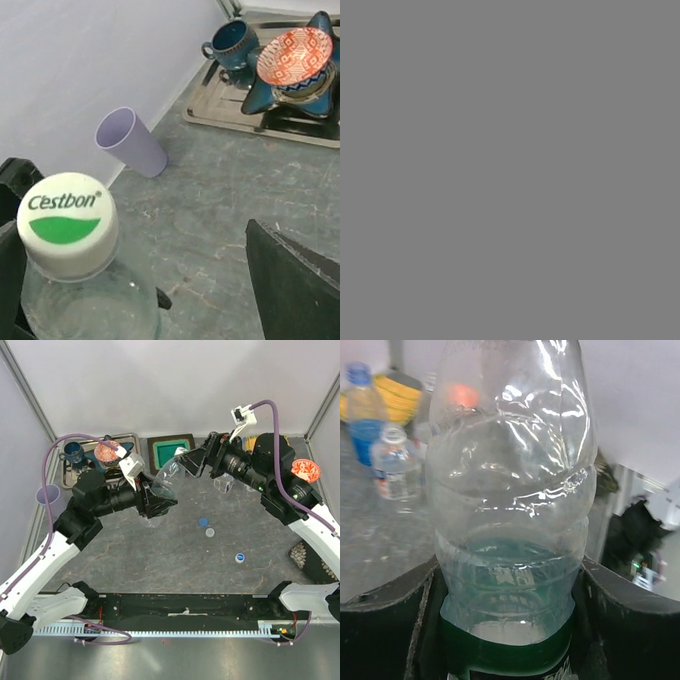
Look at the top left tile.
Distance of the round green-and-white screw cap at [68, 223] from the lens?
Maybe 5.0 in.
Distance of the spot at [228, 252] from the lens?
Maybe 24.5 in.
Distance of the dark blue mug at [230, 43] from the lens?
Maybe 31.7 in.
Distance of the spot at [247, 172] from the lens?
Maybe 26.7 in.
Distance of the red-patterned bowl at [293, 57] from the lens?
Maybe 27.7 in.
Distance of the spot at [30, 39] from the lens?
Maybe 27.7 in.
